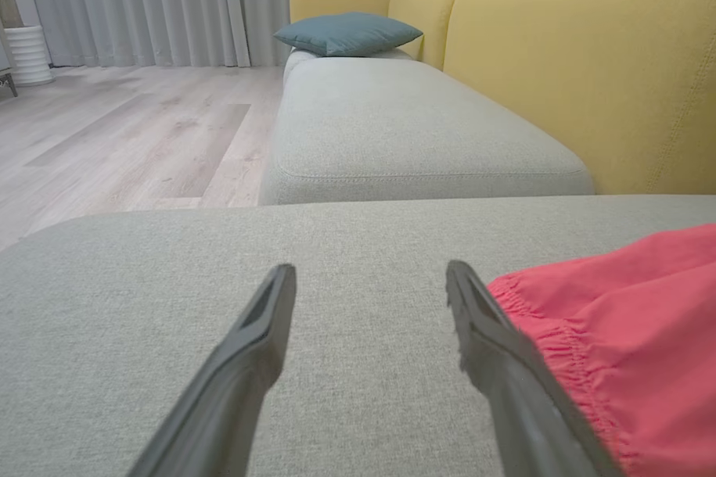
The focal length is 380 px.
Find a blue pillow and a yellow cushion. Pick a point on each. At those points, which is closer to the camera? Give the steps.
Blue pillow: pixel (356, 34), depth ≈ 150.6 cm
Yellow cushion: pixel (672, 51), depth ≈ 53.2 cm
Depths: 53.2 < 150.6
Closer: yellow cushion
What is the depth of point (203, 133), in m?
1.751
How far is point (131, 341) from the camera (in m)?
0.234
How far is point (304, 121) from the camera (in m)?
0.730
